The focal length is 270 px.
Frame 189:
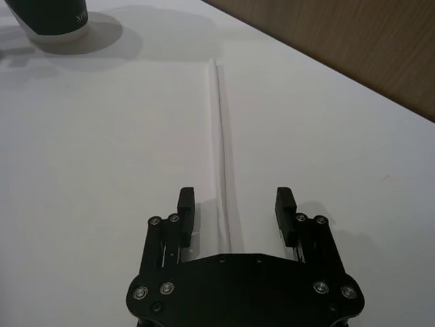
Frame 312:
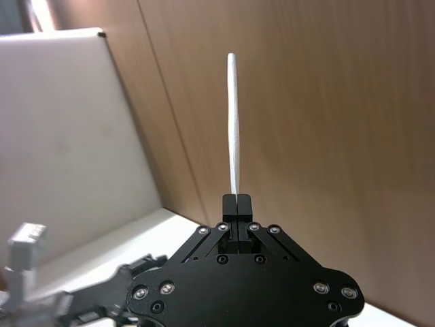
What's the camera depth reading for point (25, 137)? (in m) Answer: 0.782
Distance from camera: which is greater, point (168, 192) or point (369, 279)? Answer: point (168, 192)
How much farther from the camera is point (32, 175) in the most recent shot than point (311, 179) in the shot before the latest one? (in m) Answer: 0.606
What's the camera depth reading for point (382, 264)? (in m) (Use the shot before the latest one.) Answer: 0.175
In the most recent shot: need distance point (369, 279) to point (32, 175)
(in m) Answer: 0.904
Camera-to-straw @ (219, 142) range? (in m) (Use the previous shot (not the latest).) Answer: 0.216
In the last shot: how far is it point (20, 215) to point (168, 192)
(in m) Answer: 0.453
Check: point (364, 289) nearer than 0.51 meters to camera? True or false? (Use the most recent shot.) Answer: true
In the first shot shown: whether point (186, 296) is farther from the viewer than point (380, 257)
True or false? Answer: false
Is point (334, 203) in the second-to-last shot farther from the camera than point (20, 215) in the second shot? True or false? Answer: false
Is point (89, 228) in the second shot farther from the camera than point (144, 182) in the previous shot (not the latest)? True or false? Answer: true
